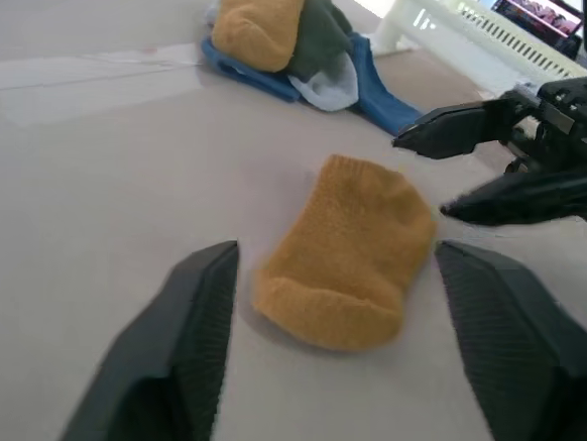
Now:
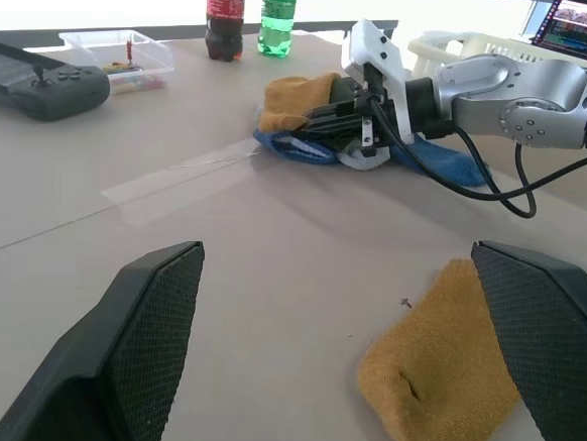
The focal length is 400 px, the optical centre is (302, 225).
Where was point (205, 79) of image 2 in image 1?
out of view
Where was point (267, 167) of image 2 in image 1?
[214, 82]
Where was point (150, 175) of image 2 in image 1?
[54, 59]
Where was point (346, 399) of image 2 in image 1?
[292, 388]
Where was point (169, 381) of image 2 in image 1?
on the gripper
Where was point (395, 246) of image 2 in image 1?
hidden
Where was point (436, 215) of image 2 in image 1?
hidden
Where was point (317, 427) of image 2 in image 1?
[255, 425]
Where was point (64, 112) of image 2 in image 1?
out of view
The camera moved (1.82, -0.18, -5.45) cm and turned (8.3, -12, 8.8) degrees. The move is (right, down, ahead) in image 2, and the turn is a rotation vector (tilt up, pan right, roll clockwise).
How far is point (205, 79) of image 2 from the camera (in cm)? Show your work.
Same point in image 1: out of view, so can't triangulate
Depth by eye ≈ 56.8 cm
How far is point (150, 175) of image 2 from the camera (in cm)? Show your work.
Same point in image 1: (54, 59)
Lens distortion: too large to triangulate
Depth by eye ≈ 34.7 cm
